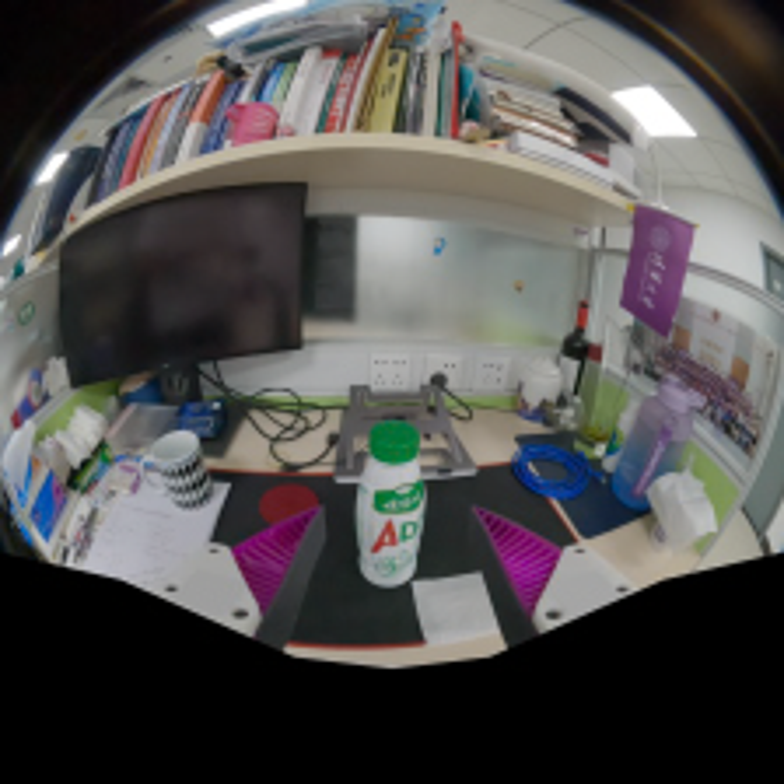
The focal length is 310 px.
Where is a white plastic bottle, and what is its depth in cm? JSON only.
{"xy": [390, 498], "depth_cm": 22.8}
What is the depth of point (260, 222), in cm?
43.9
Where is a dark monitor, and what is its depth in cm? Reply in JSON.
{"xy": [176, 281], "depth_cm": 41.0}
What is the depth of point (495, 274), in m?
0.619
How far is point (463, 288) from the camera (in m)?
0.628
